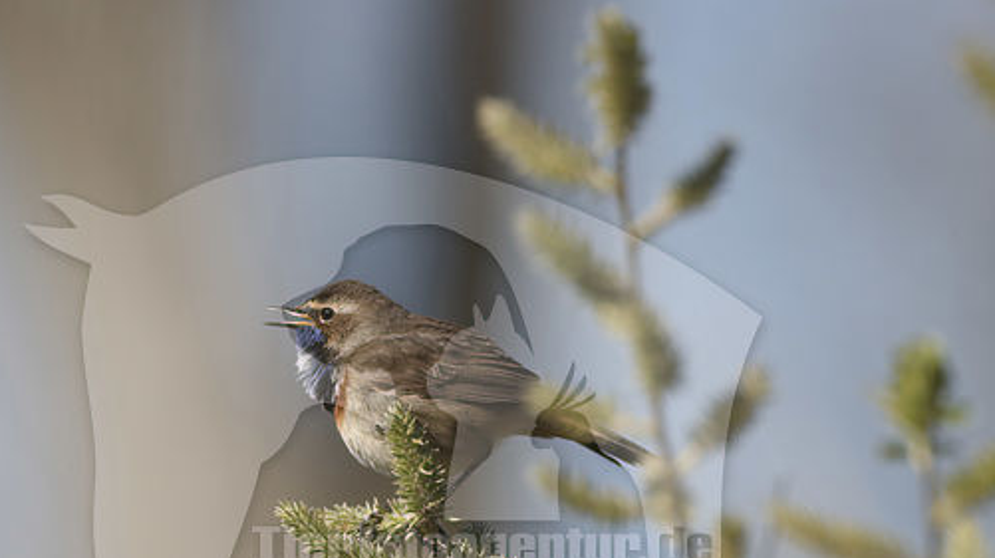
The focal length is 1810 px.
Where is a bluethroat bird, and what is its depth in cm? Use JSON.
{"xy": [427, 380], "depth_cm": 61.6}
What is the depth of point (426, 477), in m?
0.504
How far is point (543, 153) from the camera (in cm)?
37.9
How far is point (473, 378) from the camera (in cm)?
60.4
